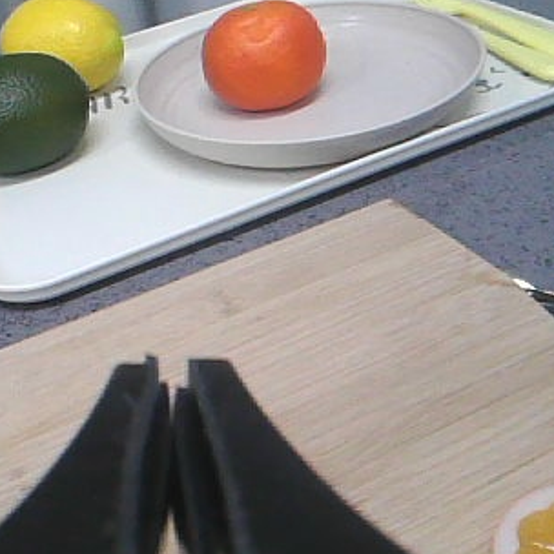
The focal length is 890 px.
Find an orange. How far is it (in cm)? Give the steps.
Pixel: (265, 51)
Endpoints: (203, 55), (325, 55)
Span in pixels = 325 − 203 = 122 px
Real span ≈ 6.9 cm
Distance from the camera = focal length × real span ÷ span in pixels = 890 × 6.9 ÷ 122 = 50.3 cm
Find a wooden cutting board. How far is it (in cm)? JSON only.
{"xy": [430, 389], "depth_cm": 29.7}
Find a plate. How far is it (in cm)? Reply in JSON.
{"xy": [401, 70], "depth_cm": 54.7}
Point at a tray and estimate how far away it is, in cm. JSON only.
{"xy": [42, 234], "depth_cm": 44.7}
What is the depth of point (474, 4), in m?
0.589
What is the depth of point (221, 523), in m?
0.085
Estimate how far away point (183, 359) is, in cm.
32.9
